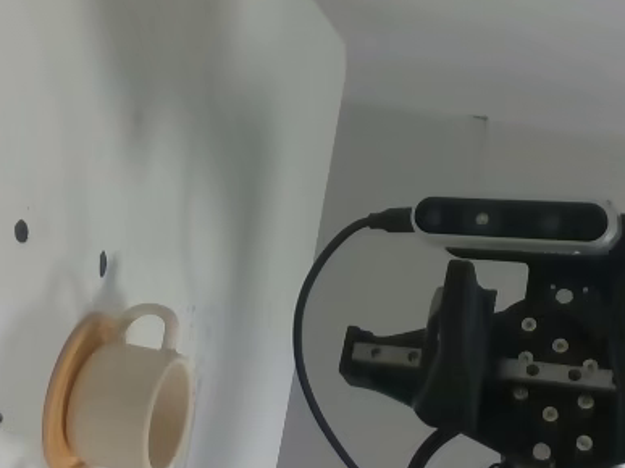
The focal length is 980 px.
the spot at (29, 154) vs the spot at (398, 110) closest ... the spot at (29, 154)
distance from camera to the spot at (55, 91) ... 12.5 inches
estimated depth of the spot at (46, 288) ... 13.2 inches
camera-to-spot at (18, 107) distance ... 11.7 inches
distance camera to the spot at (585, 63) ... 29.0 inches
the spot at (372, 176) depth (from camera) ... 35.7 inches
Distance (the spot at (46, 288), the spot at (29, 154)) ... 2.0 inches
